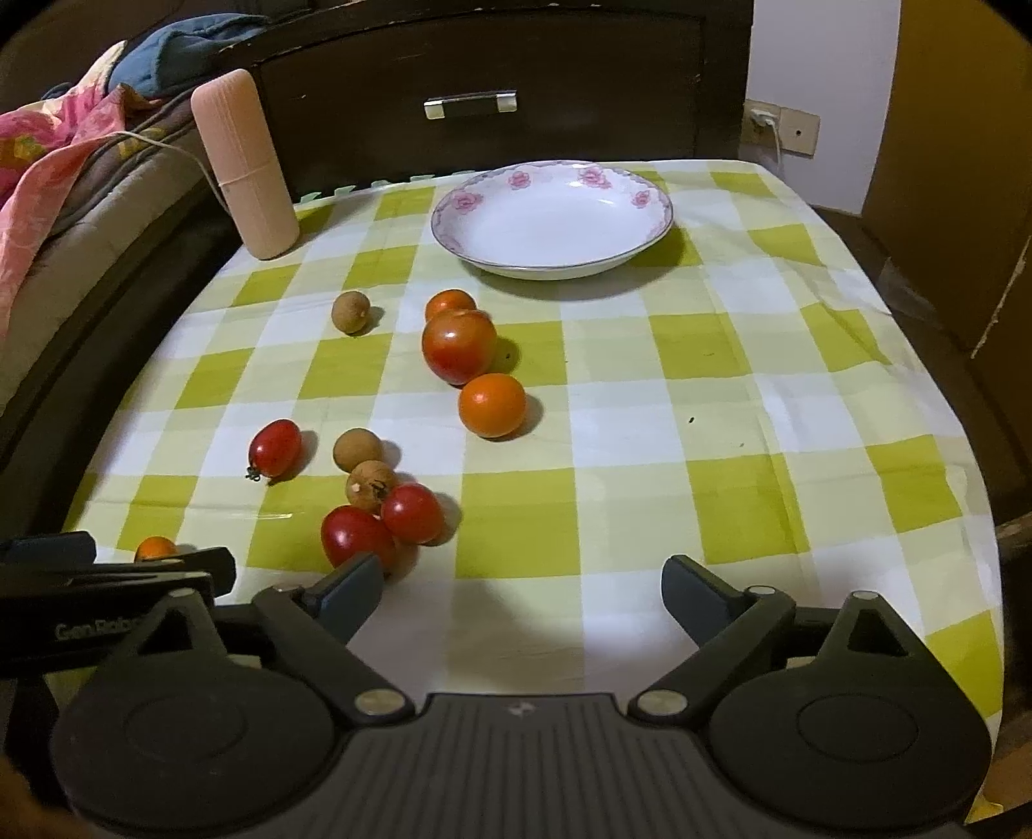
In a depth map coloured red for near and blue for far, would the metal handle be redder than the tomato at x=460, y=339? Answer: No
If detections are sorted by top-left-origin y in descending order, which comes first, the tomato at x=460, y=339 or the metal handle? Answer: The tomato
